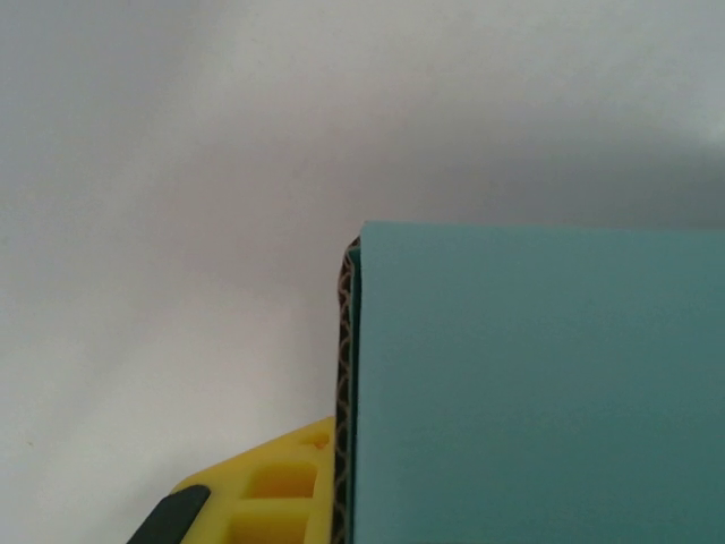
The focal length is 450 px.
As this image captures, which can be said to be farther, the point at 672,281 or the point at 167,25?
the point at 167,25

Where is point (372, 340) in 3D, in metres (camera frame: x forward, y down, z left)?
(0.062, 0.010, -0.002)

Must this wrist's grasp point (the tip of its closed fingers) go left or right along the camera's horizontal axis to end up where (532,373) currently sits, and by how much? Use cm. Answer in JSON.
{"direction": "right", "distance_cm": 2.1}

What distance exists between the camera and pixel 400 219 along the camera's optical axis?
0.363 feet

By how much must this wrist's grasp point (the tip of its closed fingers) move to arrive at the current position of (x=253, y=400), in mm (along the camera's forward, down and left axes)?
(50, 7, 36)

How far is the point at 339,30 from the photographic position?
0.313ft

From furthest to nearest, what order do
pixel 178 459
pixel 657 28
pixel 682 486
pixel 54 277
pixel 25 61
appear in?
pixel 178 459 > pixel 54 277 > pixel 25 61 > pixel 657 28 > pixel 682 486

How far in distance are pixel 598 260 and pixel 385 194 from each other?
52mm

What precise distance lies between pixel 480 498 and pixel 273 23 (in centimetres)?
9.8

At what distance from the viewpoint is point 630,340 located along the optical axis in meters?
0.062

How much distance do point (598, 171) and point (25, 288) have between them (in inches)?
6.54

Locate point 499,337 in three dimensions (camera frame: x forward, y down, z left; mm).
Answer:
(63, 9, -20)

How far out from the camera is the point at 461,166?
0.103 m

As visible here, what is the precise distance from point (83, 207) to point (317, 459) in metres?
0.100

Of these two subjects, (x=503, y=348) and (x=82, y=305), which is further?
(x=82, y=305)

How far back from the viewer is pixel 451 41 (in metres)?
0.093

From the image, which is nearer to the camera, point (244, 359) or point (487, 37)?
point (487, 37)

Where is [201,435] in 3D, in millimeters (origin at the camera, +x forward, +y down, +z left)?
(154, 57, 55)

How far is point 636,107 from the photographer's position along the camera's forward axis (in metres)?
0.093

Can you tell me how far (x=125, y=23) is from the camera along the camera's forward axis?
0.101 meters

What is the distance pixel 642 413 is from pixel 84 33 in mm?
134

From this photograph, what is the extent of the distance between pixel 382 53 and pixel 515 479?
8.5 centimetres

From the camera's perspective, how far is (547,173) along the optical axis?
101 millimetres

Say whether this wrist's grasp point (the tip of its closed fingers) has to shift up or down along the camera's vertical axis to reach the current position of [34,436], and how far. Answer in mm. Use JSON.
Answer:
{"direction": "down", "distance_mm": 28}

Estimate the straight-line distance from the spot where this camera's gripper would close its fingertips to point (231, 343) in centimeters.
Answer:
6.0

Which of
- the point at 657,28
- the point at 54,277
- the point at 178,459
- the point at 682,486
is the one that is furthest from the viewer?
the point at 178,459

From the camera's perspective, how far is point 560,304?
66mm
